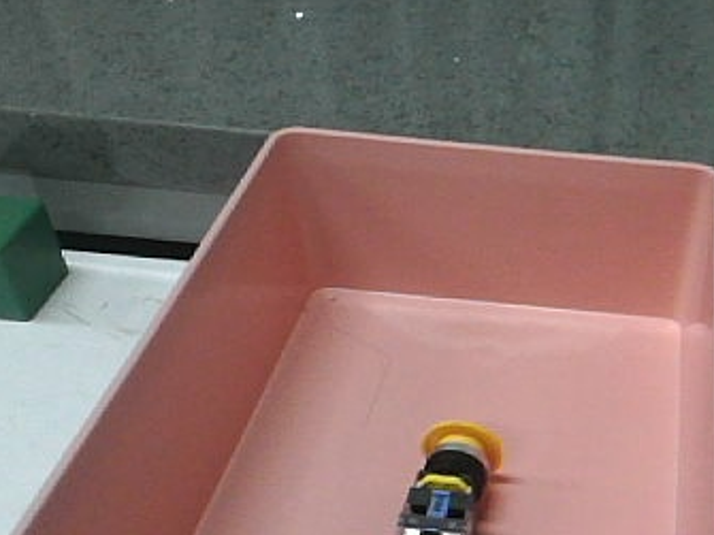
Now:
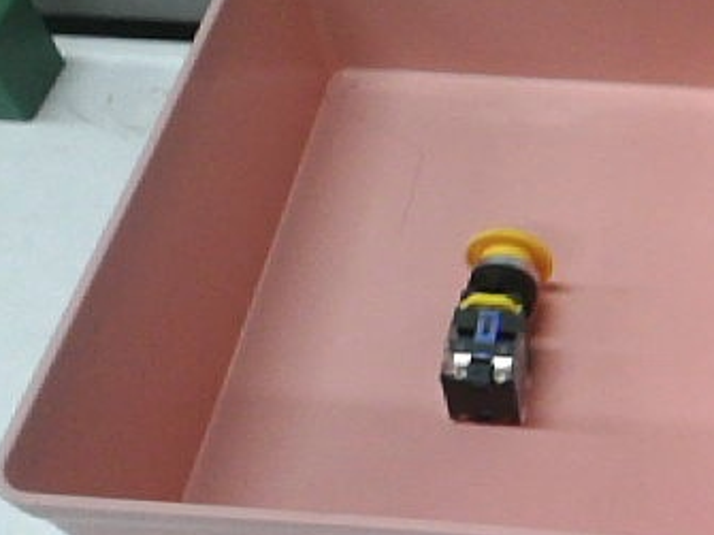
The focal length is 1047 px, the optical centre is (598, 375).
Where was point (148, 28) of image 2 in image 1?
[148, 247]
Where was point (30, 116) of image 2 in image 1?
[30, 316]
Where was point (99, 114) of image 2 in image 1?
[93, 316]
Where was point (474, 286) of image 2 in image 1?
[429, 469]
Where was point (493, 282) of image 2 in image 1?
[447, 465]
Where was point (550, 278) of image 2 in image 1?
[499, 470]
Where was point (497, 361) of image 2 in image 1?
out of view
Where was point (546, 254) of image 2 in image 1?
[497, 447]
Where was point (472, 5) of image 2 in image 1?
[442, 236]
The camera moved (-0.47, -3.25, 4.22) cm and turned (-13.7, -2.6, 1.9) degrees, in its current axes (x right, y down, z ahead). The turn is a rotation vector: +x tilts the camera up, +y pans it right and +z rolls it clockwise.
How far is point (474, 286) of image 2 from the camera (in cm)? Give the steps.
Match in image 1: (429, 469)
Lens distortion: small
Corrected for the turn = (429, 469) rotated by (13.7, 2.6, -1.9) degrees = (476, 222)
Disparity in y = 222 - 286 = -64 px
Pixels from centre = 222 - 375 = -153 px
Depth = (focal length · move down - pixels from centre · move ahead) / disparity = (1047 · (-3.25) - (-153) · 4.22) / (-64) = (-3402.75 - (-645.66)) / (-64) = -2757.09 / (-64) = 43.1 cm
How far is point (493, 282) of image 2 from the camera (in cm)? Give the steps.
Match in image 1: (447, 465)
Lens distortion: small
Corrected for the turn = (447, 465) rotated by (13.7, 2.6, -1.9) degrees = (493, 218)
Disparity in y = 218 - 282 = -64 px
Pixels from centre = 218 - 375 = -157 px
Depth = (focal length · move down - pixels from centre · move ahead) / disparity = (1047 · (-3.25) - (-157) · 4.22) / (-64) = (-3402.75 - (-662.54)) / (-64) = -2740.21 / (-64) = 42.8 cm
